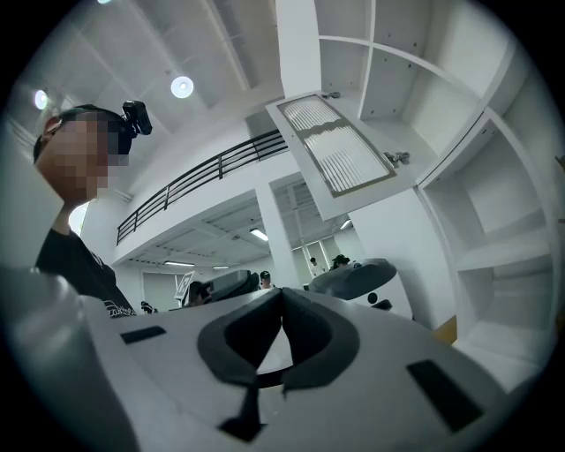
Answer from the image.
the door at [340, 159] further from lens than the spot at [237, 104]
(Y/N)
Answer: N
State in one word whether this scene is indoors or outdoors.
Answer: Indoors
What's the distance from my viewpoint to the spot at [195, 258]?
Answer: about 4.34 metres
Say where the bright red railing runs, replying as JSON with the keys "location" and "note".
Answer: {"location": "along the edge of the upper level", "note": "The railing is black, not bright red."}
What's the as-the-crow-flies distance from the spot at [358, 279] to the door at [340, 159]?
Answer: about 0.56 metres
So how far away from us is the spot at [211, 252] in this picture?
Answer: about 4.35 metres
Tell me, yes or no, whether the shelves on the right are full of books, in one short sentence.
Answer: No, the shelves on the right look empty.
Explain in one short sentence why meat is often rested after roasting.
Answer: Resting lets the juices settle so that less runs out when the meat is cut.
